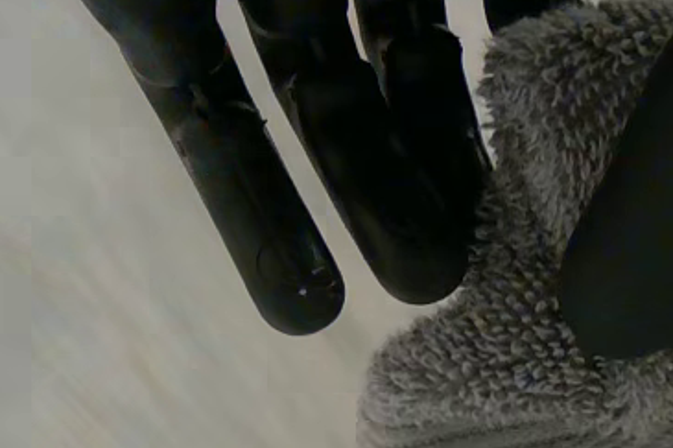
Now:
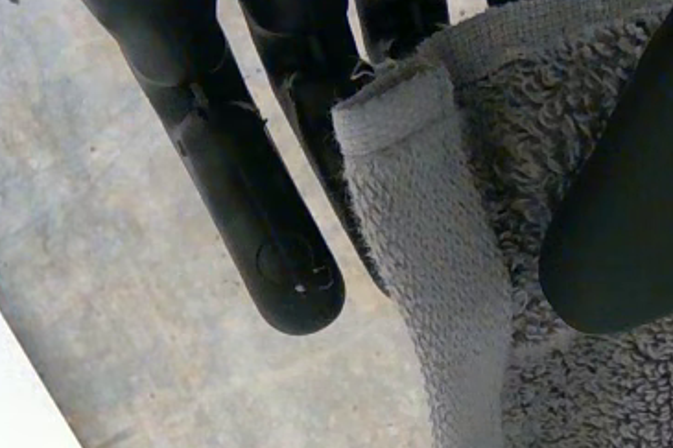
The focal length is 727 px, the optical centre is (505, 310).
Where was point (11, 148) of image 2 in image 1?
out of view
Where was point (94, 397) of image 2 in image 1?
out of view
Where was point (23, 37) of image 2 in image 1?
out of view
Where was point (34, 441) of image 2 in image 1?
out of view
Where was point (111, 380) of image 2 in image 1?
out of view
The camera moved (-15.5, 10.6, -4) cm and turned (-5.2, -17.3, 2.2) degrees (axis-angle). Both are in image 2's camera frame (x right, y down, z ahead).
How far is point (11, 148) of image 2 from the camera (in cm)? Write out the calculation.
Same point in image 1: out of view, so can't triangulate
Estimated depth ≈ 55.1 cm
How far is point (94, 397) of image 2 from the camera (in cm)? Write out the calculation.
Same point in image 1: out of view, so can't triangulate
Estimated depth ≈ 57.3 cm
